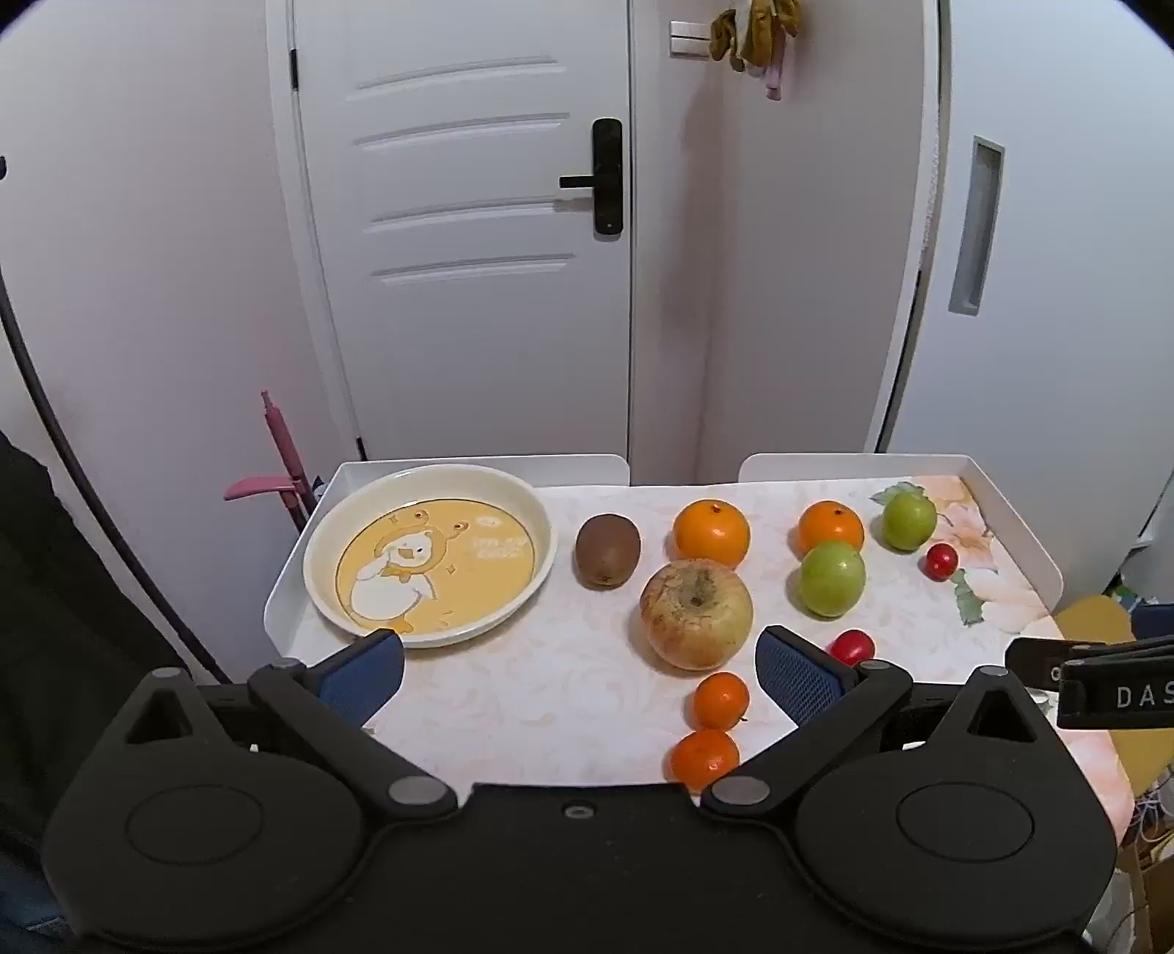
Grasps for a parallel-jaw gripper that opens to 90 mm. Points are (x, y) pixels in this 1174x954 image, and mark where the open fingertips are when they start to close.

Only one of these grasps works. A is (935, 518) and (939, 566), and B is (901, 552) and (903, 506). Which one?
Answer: B

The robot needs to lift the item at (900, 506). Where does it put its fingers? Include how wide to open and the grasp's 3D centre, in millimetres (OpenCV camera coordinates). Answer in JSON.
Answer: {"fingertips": [[872, 523], [938, 534]], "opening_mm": 72, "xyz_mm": [297, 18, 437]}

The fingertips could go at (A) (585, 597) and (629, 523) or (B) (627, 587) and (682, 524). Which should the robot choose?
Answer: A

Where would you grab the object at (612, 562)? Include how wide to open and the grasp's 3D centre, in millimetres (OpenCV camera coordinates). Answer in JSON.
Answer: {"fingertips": [[567, 541], [647, 536]], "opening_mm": 66, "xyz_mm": [22, 23, 448]}

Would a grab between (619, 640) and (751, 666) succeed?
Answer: No

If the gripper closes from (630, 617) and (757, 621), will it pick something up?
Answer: Yes

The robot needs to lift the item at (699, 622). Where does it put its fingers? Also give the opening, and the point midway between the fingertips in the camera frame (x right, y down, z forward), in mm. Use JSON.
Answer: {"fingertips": [[628, 607], [759, 636]], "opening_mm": 90, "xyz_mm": [75, 74, 352]}

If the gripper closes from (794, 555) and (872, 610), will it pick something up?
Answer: Yes

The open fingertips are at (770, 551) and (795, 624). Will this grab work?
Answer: No

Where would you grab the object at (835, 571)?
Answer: [[786, 567], [870, 605]]

